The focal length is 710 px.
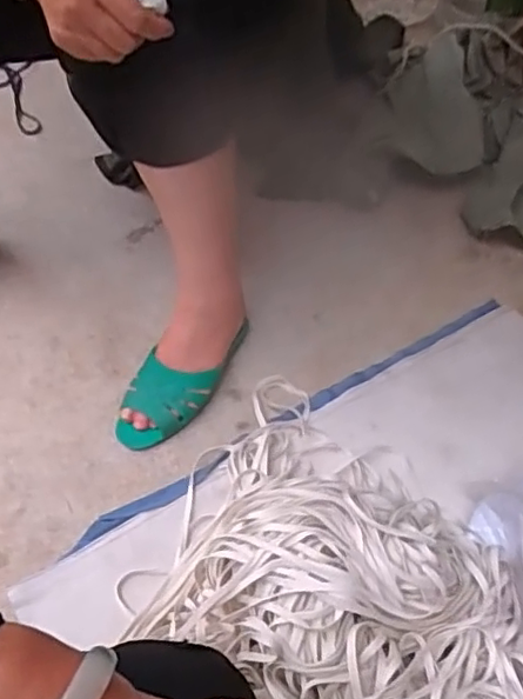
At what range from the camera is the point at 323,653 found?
1.939 ft

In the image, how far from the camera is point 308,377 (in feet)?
3.077

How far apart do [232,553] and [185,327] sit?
0.302 m

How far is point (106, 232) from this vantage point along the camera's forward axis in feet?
3.682

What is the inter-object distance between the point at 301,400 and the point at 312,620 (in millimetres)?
350

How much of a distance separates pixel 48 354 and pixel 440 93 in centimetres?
71.3

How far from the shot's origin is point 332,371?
943mm

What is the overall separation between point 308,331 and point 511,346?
267mm

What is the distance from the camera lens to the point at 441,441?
86.6 centimetres

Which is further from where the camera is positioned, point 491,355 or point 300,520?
point 491,355

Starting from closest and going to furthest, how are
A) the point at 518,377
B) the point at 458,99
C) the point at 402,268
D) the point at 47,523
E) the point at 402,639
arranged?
the point at 402,639
the point at 47,523
the point at 518,377
the point at 402,268
the point at 458,99

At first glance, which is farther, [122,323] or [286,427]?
[122,323]

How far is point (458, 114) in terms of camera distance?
3.750ft

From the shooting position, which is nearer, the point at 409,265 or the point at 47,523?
the point at 47,523

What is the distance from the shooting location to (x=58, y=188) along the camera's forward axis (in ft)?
3.916

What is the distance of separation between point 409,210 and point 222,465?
481mm

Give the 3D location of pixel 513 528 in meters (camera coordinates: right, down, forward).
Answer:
(0.268, 0.193, 0.746)

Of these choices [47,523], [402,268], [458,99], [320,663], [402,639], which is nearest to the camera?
[320,663]

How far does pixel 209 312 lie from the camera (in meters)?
0.864

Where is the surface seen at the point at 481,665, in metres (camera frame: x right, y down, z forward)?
(0.211, 0.303, 0.650)

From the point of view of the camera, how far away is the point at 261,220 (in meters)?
1.034

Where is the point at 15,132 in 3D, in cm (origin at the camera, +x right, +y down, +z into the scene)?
(-42.1, -36.0, 126.6)

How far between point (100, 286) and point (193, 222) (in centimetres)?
31.6
